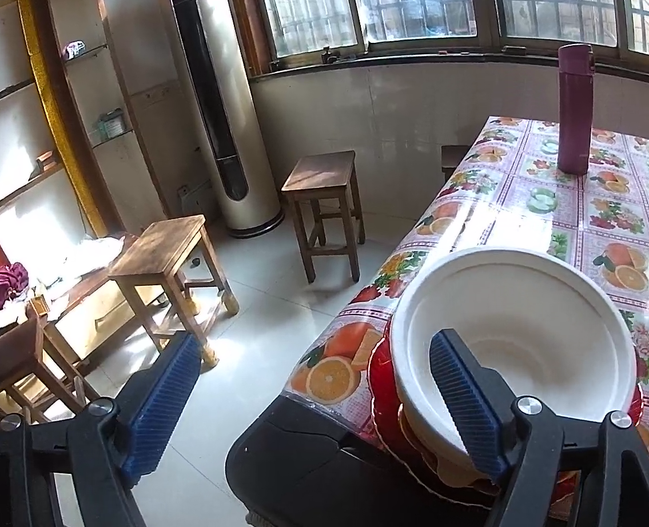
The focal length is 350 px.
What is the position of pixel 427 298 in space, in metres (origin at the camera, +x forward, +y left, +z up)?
(0.194, -0.058, -0.020)

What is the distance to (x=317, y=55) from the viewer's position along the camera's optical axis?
1.654 m

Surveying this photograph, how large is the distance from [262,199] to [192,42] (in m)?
0.966

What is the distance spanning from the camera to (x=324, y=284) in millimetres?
1584

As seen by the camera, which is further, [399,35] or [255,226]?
[255,226]

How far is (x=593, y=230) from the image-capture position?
35.7 centimetres

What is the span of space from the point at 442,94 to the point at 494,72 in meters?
0.266

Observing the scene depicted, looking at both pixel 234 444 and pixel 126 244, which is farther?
pixel 126 244

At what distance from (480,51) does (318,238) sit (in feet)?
3.905

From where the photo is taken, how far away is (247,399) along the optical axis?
114.8 centimetres

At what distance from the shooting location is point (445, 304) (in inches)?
7.95

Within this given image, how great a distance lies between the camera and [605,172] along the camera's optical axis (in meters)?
0.464

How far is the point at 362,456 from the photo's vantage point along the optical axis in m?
0.216

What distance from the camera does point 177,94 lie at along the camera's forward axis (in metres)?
1.775

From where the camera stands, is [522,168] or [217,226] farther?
[217,226]

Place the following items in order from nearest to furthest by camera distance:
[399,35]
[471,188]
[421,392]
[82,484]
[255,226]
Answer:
[82,484] < [421,392] < [471,188] < [399,35] < [255,226]

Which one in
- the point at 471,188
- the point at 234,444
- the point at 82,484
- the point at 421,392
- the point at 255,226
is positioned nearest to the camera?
the point at 82,484

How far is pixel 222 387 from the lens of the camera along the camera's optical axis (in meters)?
1.205

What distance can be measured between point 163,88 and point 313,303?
4.801 ft

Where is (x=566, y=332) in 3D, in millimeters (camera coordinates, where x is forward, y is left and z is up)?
(186, -156, -48)

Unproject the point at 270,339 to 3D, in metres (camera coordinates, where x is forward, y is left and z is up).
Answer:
(1.369, 0.214, -0.302)

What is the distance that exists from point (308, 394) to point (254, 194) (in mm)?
1789

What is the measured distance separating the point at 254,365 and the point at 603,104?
170.2 cm
